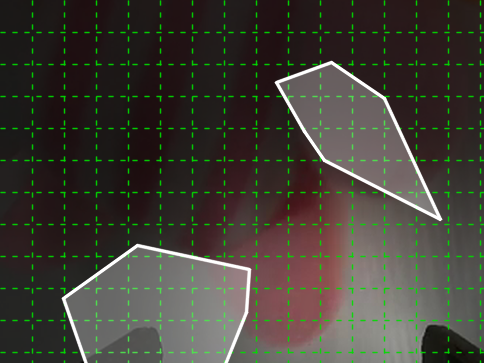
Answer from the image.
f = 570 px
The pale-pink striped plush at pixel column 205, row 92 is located 66 millimeters from the end effector's fingertips.
